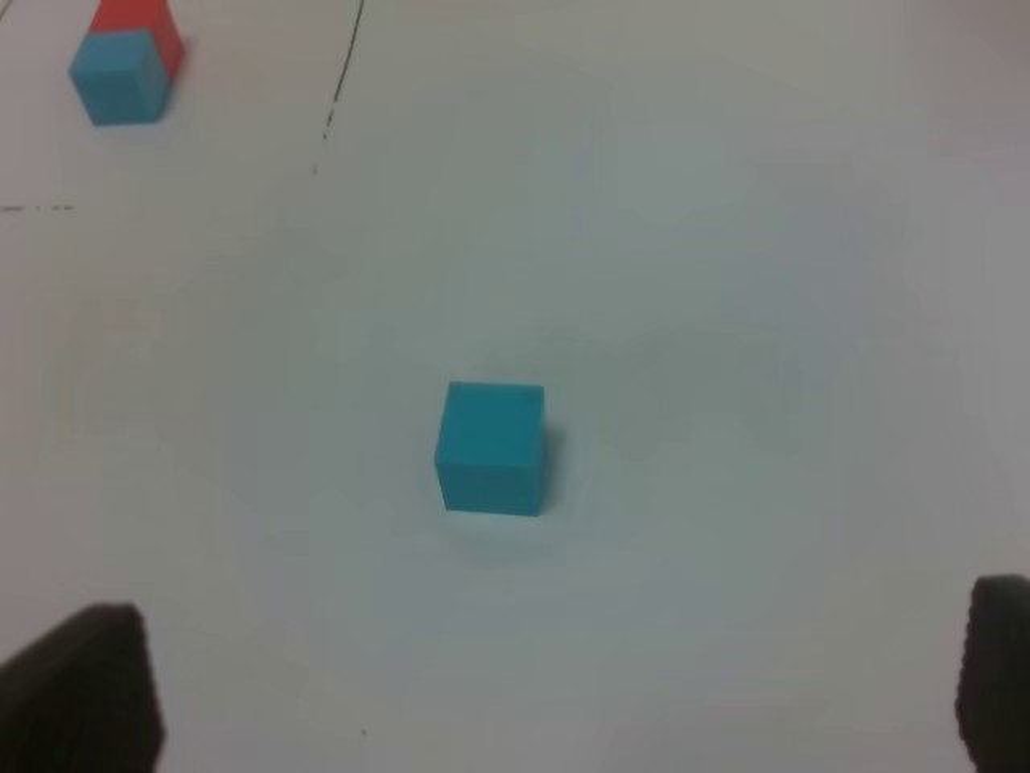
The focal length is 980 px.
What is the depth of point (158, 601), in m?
0.390
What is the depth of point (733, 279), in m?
0.494
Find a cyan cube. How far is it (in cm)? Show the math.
Pixel: (491, 427)
Endpoints: (487, 511), (493, 384)
Size in the image = √((493 - 487)² + (511 - 384)²) = 127 px
Actual size ≈ 5.3 cm
Depth = focal length × actual size / size in the image = 980 × 5.3 / 127 = 40.9 cm
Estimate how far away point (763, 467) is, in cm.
42.2
